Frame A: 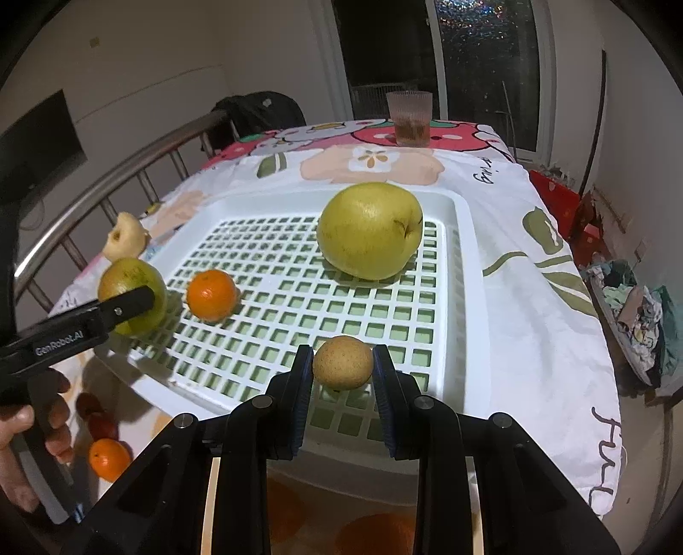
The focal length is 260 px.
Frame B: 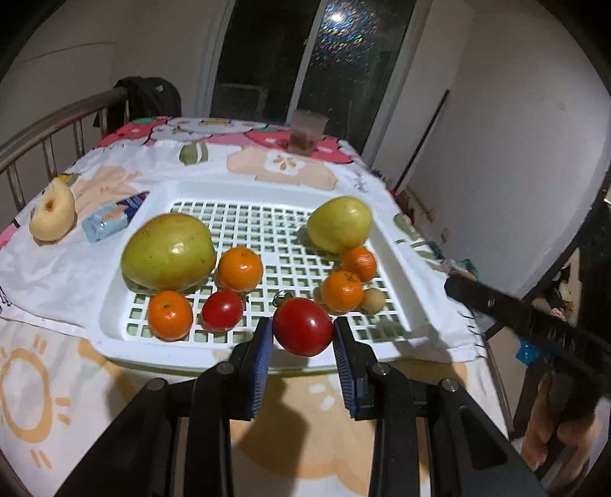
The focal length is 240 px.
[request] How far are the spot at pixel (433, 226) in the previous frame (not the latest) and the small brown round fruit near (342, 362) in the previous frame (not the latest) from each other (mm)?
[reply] 176 millimetres
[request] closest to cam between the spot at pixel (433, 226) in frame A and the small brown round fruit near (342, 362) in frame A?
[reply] The small brown round fruit near (342, 362) in frame A
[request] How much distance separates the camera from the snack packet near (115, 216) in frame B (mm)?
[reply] 219 millimetres
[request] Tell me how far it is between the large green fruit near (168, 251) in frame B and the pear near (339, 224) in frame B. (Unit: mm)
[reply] 164 millimetres
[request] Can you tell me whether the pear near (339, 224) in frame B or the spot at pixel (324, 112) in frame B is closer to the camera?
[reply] The pear near (339, 224) in frame B
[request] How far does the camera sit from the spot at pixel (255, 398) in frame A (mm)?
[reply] 78 millimetres
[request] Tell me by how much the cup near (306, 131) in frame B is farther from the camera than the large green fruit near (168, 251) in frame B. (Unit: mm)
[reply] 350 millimetres
